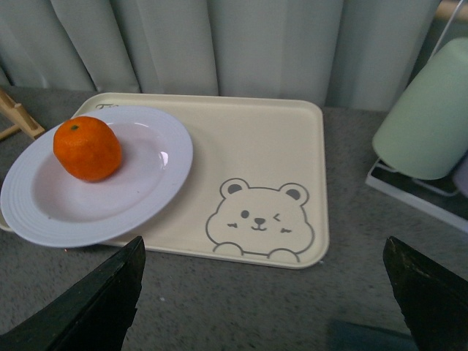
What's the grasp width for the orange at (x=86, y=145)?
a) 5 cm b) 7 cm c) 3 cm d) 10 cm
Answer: b
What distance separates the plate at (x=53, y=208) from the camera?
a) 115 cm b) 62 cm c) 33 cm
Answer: c
